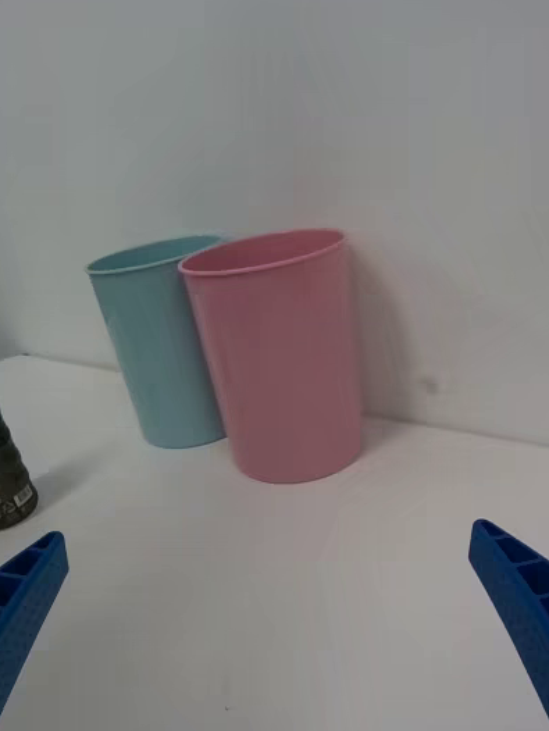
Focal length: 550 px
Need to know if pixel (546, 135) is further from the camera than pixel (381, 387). No.
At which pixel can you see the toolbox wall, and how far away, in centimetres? No toolbox wall in this image.
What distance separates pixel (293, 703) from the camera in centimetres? 32.4
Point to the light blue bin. (153, 343)
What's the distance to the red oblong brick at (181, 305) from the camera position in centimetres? Red oblong brick not found.
